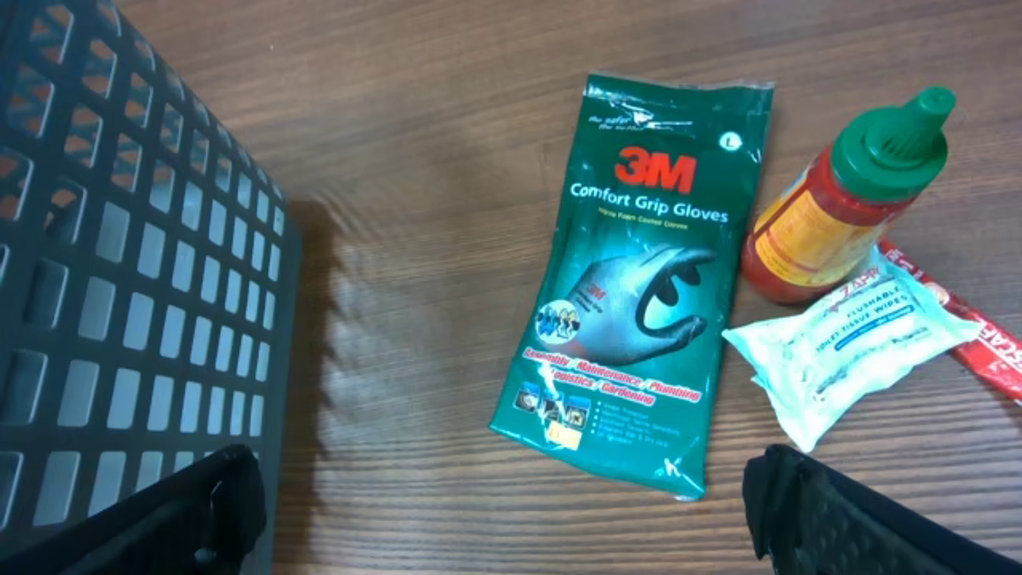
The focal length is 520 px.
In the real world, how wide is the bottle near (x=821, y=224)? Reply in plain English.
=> 1.8 inches, roughly.
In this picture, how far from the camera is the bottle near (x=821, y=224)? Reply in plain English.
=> Close to 10.2 inches.
